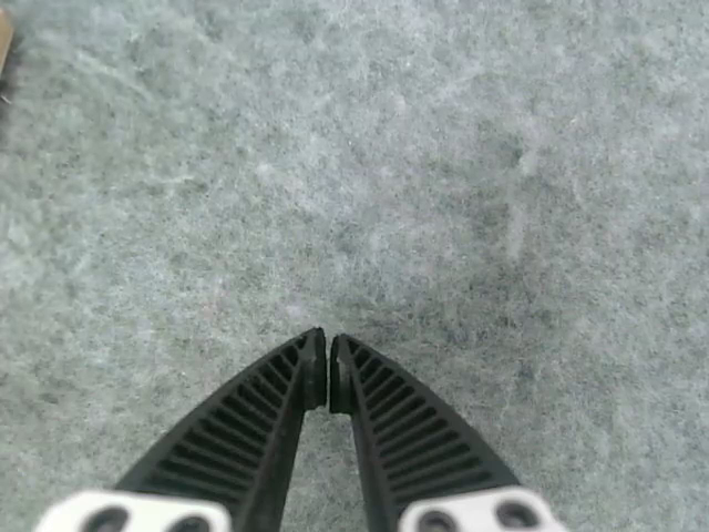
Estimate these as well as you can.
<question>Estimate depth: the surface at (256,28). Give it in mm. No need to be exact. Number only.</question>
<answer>173</answer>
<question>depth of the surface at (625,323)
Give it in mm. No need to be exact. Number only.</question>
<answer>183</answer>
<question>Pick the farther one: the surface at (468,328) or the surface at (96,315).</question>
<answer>surface at (468,328)</answer>
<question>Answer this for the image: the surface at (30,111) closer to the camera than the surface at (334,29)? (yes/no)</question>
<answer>Yes</answer>
